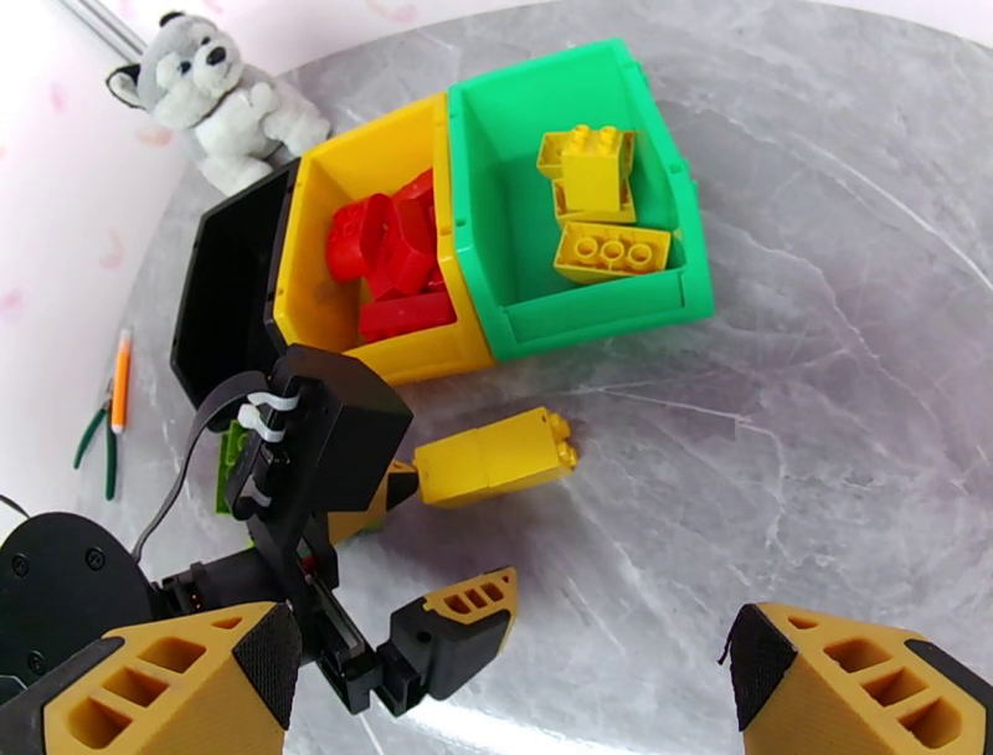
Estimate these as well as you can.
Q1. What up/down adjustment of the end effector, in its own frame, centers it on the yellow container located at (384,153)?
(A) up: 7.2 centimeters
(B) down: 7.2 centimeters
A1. (A) up: 7.2 centimeters

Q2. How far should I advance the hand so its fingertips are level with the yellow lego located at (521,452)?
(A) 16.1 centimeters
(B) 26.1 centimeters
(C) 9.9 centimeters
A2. (A) 16.1 centimeters

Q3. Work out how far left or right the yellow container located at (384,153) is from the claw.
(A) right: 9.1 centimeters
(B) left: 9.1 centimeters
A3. (B) left: 9.1 centimeters

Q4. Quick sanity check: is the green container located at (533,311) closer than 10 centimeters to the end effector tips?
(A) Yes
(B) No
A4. (B) No

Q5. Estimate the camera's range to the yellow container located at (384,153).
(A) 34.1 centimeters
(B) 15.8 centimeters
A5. (A) 34.1 centimeters

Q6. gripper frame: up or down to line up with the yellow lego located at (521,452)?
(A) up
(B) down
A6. (B) down

